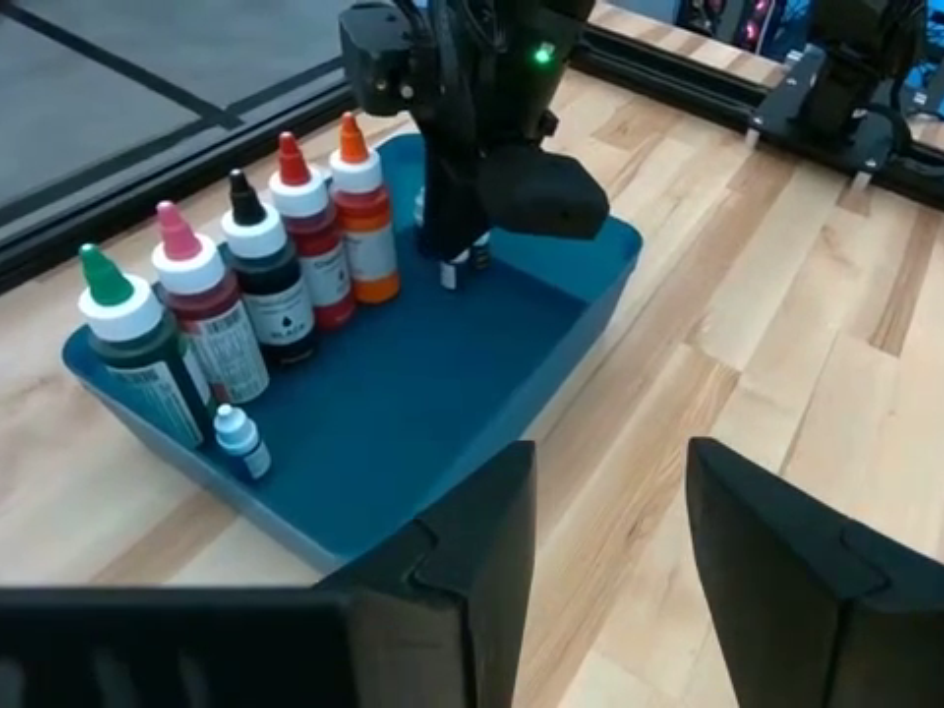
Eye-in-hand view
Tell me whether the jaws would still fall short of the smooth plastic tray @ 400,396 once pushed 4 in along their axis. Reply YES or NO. YES
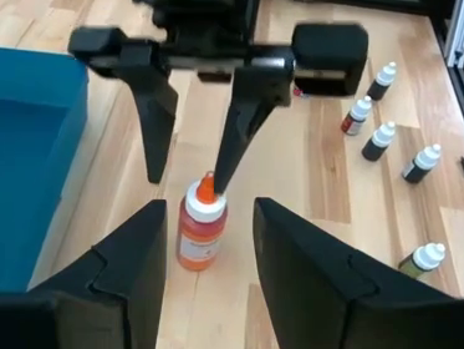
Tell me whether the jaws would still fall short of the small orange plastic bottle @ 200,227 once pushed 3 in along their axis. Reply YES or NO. YES
